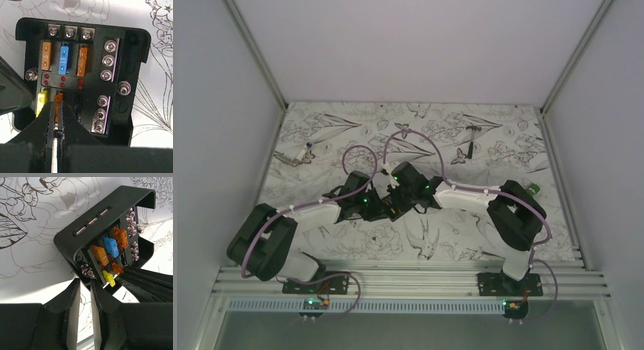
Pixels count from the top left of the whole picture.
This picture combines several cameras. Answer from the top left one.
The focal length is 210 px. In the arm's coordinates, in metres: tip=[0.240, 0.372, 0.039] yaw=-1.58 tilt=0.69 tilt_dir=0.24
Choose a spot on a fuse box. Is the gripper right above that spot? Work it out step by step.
Fuse box: pixel (130, 47)
Going straight down, the gripper lands at: (61, 93)
Offset right in the image ≈ 0.053 m
Offset up in the image ≈ 0.040 m
Image right, in the arm's axes = (cos(yaw), sin(yaw)) = (cos(-1.58), sin(-1.58)) = (-0.009, -1.000)
Image up, in the arm's axes = (-sin(yaw), cos(yaw)) = (1.000, -0.009)
Move = offset right × image right + offset up × image up = 0.053 × (-0.009, -1.000) + 0.040 × (1.000, -0.009) = (0.040, -0.053) m
Goal = tip + move = (0.240, 0.372) + (0.040, -0.053) = (0.280, 0.319) m
Distance to move = √(0.040² + (-0.053)²) = 0.066 m
Lined up (within 0.02 m)? 0.066 ≥ 0.02, so no
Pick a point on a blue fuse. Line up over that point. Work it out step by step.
Blue fuse: pixel (65, 58)
Going straight down, the gripper lands at: (61, 93)
Offset right in the image ≈ 0.010 m
Offset up in the image ≈ 0.034 m
Image right, in the arm's axes = (cos(yaw), sin(yaw)) = (cos(-1.58), sin(-1.58)) = (-0.009, -1.000)
Image up, in the arm's axes = (-sin(yaw), cos(yaw)) = (1.000, -0.009)
Move = offset right × image right + offset up × image up = 0.010 × (-0.009, -1.000) + 0.034 × (1.000, -0.009) = (0.034, -0.010) m
Goal = tip + move = (0.240, 0.372) + (0.034, -0.010) = (0.274, 0.362) m
Distance to move = √(0.034² + (-0.010)²) = 0.035 m
Lined up before the move (within 0.02 m)? 0.035 ≥ 0.02, so no
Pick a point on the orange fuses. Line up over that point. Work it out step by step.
Orange fuses: pixel (46, 55)
Going straight down, the gripper lands at: (61, 93)
Offset right in the image ≈ -0.004 m
Offset up in the image ≈ 0.035 m
Image right, in the arm's axes = (cos(yaw), sin(yaw)) = (cos(-1.58), sin(-1.58)) = (-0.009, -1.000)
Image up, in the arm's axes = (-sin(yaw), cos(yaw)) = (1.000, -0.009)
Move = offset right × image right + offset up × image up = -0.004 × (-0.009, -1.000) + 0.035 × (1.000, -0.009) = (0.035, 0.004) m
Goal = tip + move = (0.240, 0.372) + (0.035, 0.004) = (0.275, 0.376) m
Distance to move = √(0.035² + 0.004²) = 0.035 m
Lined up before the move (within 0.02 m)? 0.035 ≥ 0.02, so no
